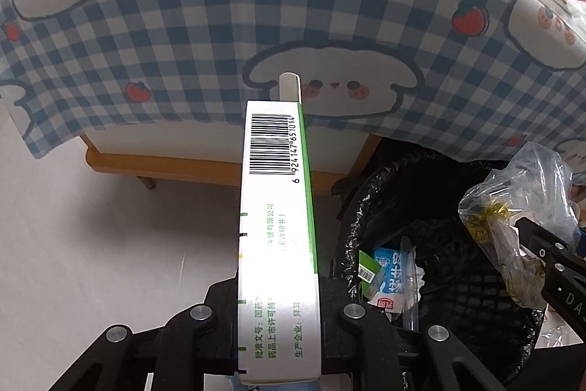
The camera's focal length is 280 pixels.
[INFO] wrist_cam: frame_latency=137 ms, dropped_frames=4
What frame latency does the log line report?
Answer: The log line reports a frame latency of 137 ms.
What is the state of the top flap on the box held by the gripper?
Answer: Open and sticking up
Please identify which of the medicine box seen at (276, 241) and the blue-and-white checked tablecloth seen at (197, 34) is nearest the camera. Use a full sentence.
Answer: Comparing the medicine box seen at (276, 241) with the blue-and-white checked tablecloth seen at (197, 34), the nearer to the camera is the medicine box.
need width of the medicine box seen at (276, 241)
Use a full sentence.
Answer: To grasp the medicine box seen at (276, 241), the gripper must open about 2.0 centimeters.
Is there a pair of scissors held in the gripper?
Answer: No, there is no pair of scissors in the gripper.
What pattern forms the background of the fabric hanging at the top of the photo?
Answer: Blue-and-white checks
